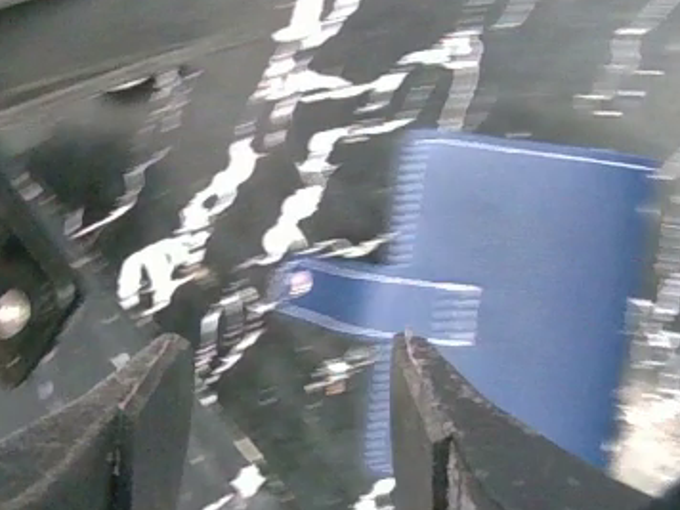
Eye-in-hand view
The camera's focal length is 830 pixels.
Q1. How much extra depth does the surface at [495, 281] have over the surface at [161, 69]?
A1. 49 millimetres.

Q2. hey which is further back, the surface at [69, 451] or the surface at [554, 153]
A2. The surface at [554, 153].

Q3. I'm wondering how far the surface at [224, 306] is from the surface at [554, 153].
A3. 154 millimetres.

Q4. Find the distance between the surface at [224, 306] and the camera.
A4. 337 millimetres.

